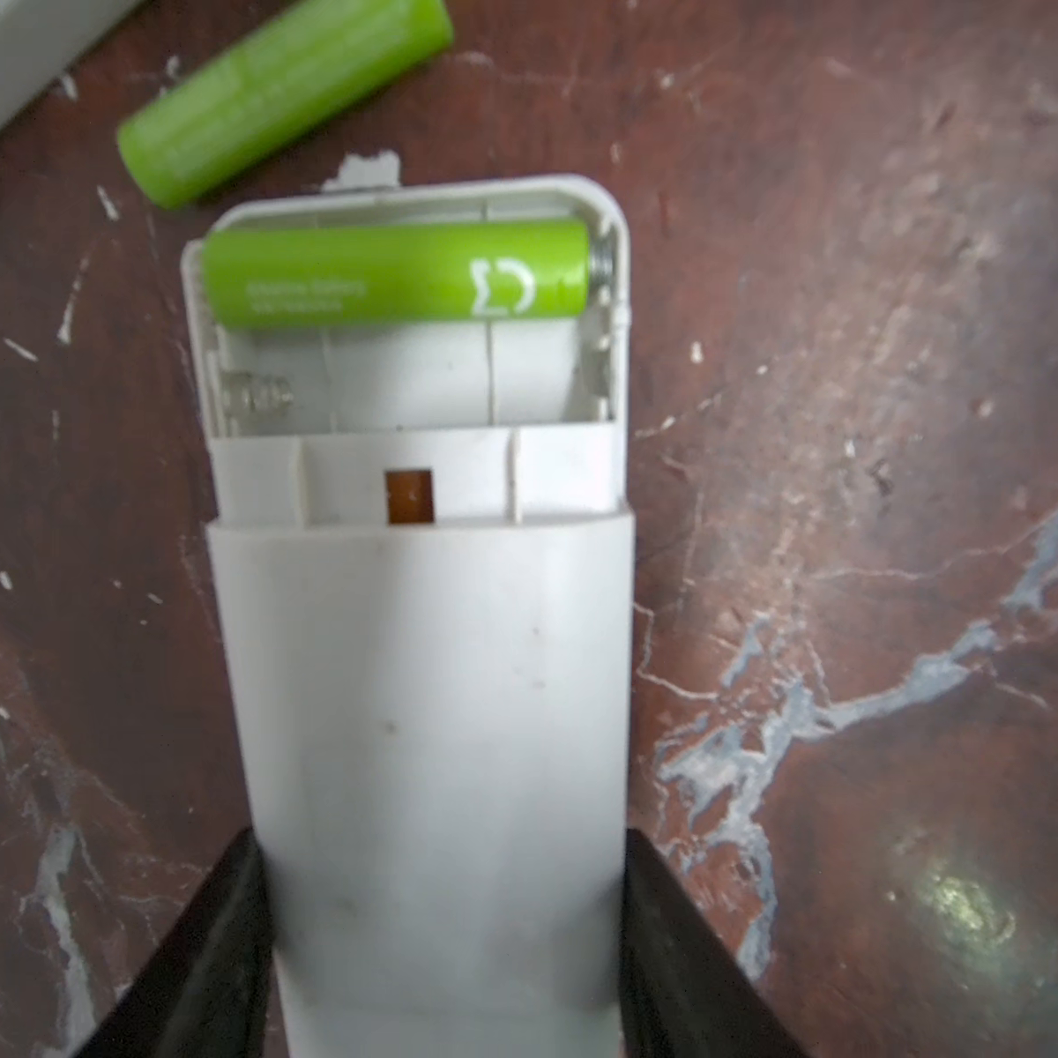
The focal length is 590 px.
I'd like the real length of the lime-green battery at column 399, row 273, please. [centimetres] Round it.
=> Roughly 5 centimeters.
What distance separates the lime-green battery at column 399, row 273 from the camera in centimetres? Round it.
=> Roughly 6 centimeters.
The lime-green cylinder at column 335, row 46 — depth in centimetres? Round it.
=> Roughly 7 centimeters.
